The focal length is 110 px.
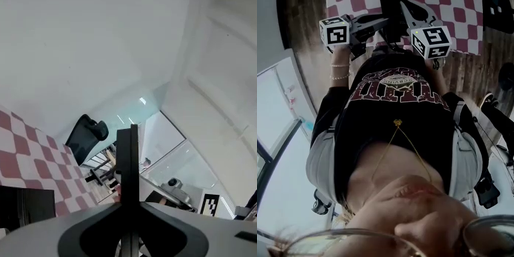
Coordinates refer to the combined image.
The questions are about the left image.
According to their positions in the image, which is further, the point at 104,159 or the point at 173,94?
the point at 104,159

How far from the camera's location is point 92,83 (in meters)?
1.113

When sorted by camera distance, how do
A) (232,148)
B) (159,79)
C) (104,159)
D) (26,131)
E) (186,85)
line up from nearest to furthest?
(26,131)
(159,79)
(232,148)
(186,85)
(104,159)

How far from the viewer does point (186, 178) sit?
6.417 ft

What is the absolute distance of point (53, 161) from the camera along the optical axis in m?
0.426

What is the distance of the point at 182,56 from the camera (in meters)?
1.791

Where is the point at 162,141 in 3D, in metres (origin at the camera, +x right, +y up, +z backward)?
(0.759, -0.269, -2.419)

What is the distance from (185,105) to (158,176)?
5.359ft

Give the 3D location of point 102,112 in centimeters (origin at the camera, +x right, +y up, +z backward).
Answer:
(-35.4, 22.8, -153.0)

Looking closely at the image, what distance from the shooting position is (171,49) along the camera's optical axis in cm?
132.1

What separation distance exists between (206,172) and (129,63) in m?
2.364

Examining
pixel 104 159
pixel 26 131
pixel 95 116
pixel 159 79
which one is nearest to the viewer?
pixel 26 131

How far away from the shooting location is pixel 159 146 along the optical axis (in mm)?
2427

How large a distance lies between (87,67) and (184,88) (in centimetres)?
229.3

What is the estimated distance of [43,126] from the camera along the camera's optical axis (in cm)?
107.3

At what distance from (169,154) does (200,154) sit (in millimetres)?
670

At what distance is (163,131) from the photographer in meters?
2.454

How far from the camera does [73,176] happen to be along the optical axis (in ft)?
1.654

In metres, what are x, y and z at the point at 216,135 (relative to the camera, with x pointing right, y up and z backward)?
(1.864, -0.079, -2.019)

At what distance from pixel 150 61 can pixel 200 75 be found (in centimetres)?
157.0

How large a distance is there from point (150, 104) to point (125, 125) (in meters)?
0.618

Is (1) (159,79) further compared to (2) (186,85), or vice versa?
(2) (186,85)

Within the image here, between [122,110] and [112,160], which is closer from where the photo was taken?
[122,110]
